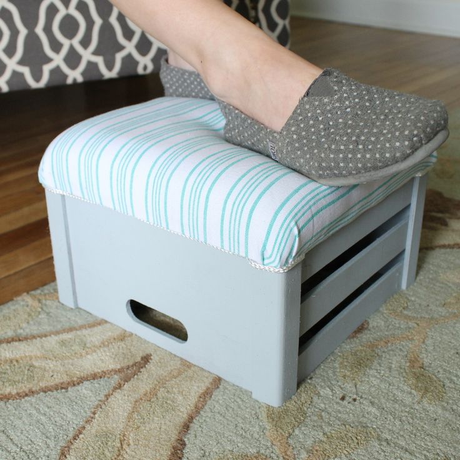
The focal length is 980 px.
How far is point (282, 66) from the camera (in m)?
0.976
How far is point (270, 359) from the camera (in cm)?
96.6
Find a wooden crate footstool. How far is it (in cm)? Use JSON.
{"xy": [220, 241], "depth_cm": 94.2}
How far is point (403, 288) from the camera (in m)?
1.182
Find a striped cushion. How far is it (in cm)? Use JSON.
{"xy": [204, 182], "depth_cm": 94.6}
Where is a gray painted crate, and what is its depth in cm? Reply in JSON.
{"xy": [237, 291], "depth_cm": 96.5}
